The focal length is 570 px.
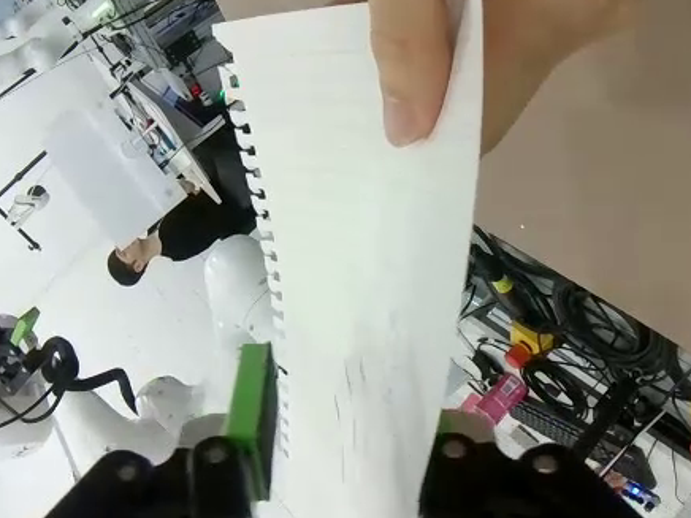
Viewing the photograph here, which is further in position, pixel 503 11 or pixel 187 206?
pixel 187 206

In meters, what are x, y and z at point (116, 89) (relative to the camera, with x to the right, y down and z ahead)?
(-1.065, -0.769, 2.442)

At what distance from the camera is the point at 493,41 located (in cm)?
13.1

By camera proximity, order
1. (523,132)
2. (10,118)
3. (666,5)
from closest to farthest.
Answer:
(666,5)
(523,132)
(10,118)

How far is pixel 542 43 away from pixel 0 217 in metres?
3.453

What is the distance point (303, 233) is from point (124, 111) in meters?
2.382

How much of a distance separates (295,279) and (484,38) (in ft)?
0.374

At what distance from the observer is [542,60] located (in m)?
0.134

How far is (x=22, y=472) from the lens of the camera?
117.23 inches

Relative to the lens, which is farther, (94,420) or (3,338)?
(94,420)

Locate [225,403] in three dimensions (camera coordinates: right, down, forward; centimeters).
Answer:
(-19.6, 23.4, 90.6)

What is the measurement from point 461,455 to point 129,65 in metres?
2.795

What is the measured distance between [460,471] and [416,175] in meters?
0.085

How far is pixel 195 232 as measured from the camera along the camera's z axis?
3.140 meters

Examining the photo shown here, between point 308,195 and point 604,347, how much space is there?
0.782 m

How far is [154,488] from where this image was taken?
3.77 inches

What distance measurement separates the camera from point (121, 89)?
241.3 cm

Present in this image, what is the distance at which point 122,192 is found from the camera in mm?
2350

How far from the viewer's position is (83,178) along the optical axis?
228.3cm

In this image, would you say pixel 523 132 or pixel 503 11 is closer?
pixel 503 11

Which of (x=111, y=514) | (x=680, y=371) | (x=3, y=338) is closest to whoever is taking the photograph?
(x=111, y=514)

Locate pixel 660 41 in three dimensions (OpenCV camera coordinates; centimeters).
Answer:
(16.9, -11.7, 26.4)

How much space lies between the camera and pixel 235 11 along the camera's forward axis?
70.9 centimetres
